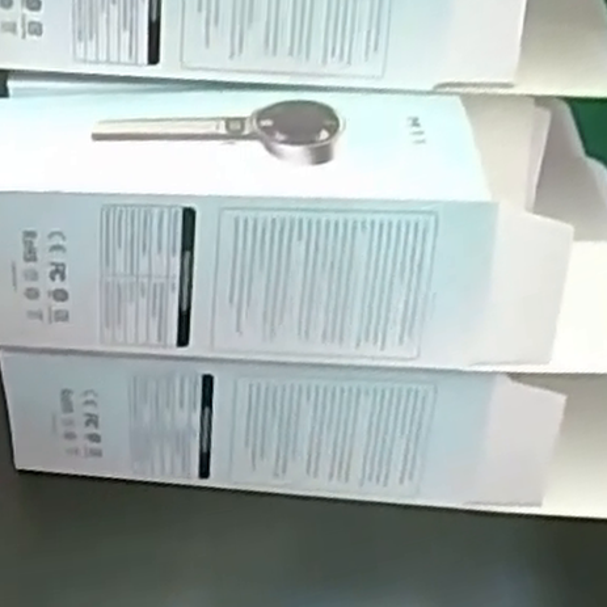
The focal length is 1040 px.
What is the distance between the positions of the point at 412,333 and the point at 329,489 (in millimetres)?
71

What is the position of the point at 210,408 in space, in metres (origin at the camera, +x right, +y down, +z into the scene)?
(-0.032, 0.036, 0.351)

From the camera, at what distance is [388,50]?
342mm

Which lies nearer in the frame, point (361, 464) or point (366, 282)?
point (366, 282)

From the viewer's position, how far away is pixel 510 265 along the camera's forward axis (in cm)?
33.3

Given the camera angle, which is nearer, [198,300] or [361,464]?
[198,300]

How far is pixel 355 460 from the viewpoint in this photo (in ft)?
1.196

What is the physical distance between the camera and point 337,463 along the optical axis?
36.3 cm

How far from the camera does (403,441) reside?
0.361m

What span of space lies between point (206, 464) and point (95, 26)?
0.154 meters

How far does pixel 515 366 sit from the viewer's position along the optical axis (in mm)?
346

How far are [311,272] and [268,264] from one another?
14 millimetres

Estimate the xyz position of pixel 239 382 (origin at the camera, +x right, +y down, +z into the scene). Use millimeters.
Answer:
(-21, 26, 344)

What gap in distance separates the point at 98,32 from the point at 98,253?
0.254 ft

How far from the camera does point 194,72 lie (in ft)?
1.127

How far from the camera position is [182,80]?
34.5cm

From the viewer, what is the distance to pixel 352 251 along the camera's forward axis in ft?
1.057

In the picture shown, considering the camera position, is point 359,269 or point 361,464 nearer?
point 359,269

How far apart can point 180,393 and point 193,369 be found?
0.012 meters

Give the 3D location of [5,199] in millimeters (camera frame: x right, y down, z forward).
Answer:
(-86, -30, 295)

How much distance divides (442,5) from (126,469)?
0.628 feet
